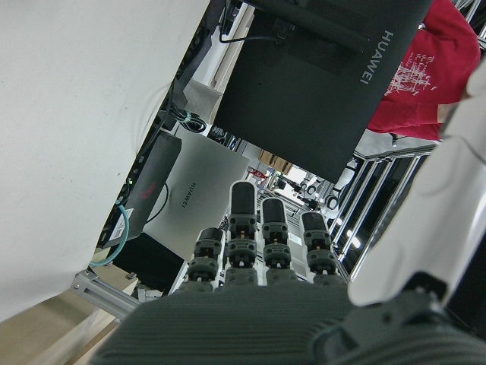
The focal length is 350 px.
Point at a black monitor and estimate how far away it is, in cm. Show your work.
Pixel: (318, 84)
Edges: (250, 28), (383, 92)
Size in the image = sqrt((383 - 250)^2 + (92 - 28)^2) = 148 px
Real size ≈ 30.4 cm
Depth = focal length * real size / size in the image = 350 * 30.4 / 148 = 71.9 cm
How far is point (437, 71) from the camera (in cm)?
124.0
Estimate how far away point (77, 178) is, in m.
0.439
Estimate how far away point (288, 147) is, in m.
0.761
